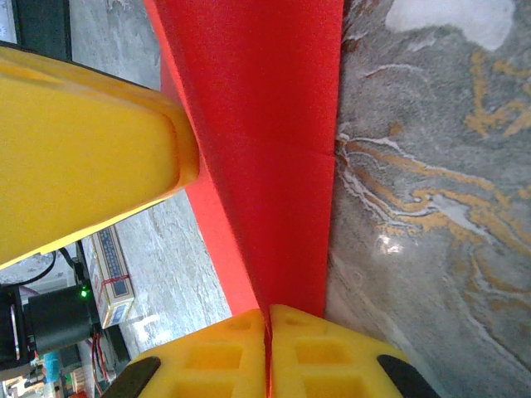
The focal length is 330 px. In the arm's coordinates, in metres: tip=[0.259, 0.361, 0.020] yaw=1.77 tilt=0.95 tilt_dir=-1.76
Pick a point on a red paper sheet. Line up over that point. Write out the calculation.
Red paper sheet: at (253, 65)
Going straight down, the gripper lands at: (288, 314)
Offset right in the image ≈ 0.009 m, ignoring height (the point only appears left of the landing spot because of the viewpoint)
Offset up in the image ≈ 0.068 m
Image right, in the arm's axes = (cos(yaw), sin(yaw)) = (cos(1.77), sin(1.77)) = (-0.198, 0.980)
Image up, in the arm's axes = (-sin(yaw), cos(yaw)) = (-0.980, -0.198)
Move = offset right × image right + offset up × image up = 0.009 × (-0.198, 0.980) + 0.068 × (-0.980, -0.198) = (-0.068, -0.005) m
Target = tip + move = (0.259, 0.361) + (-0.068, -0.005) = (0.191, 0.356) m
Distance to move = √((-0.068)² + (-0.005)²) = 0.068 m
Lined up already (within 0.02 m)? 0.068 ≥ 0.02, so no
